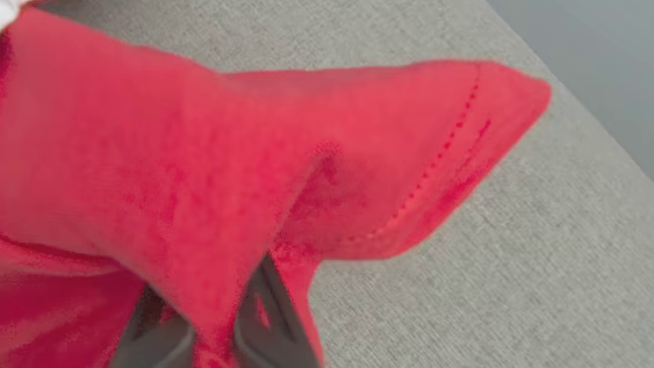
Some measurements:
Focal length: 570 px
<question>the depth at the spot at pixel x=471, y=2? A rough figure will do. Say it as you would aloud.</question>
<answer>Thirty-one centimetres</answer>
<question>What's the camera depth reading for the spot at pixel x=635, y=194? A rough figure will do. Say it as you would aloud.</question>
<answer>Thirty-one centimetres</answer>
<question>how far between the spot at pixel x=545, y=329 and the spot at pixel x=471, y=2
A rough figure will do. Say it as you would aloud.</question>
<answer>Sixteen centimetres</answer>
<question>what depth is the spot at pixel x=590, y=64 at
A rough figure will do. Say it as you would aloud.</question>
<answer>Fifty-one centimetres</answer>
